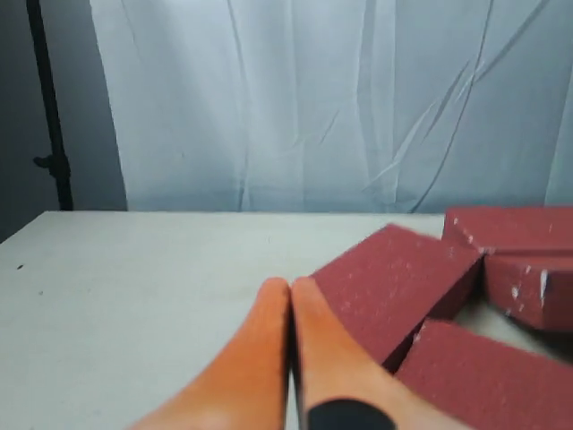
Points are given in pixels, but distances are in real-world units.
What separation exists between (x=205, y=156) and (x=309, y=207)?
19.8 centimetres

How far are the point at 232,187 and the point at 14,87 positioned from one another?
0.391m

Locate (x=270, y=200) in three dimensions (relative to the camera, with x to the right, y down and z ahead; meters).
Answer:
(-0.025, 0.009, 0.765)

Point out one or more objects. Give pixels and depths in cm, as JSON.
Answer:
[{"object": "thin black pole", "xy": [48, 99], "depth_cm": 70.8}]

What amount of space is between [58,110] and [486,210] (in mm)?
685

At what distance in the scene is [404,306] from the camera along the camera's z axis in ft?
1.319

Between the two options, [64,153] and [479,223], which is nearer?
[479,223]

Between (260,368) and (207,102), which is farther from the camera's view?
(207,102)

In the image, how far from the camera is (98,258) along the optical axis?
1.929 feet

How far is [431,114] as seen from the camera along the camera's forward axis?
70.3 cm

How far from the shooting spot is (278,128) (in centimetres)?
72.1

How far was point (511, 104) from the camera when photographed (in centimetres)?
69.1

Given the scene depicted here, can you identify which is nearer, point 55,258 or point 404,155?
point 55,258

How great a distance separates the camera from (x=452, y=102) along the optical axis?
27.35 inches

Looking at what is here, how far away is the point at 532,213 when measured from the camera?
59.0 cm

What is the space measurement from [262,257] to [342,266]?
0.505ft

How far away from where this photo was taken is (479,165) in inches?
28.72

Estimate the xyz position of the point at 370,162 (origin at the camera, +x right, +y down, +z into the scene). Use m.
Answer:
(0.142, -0.054, 0.736)
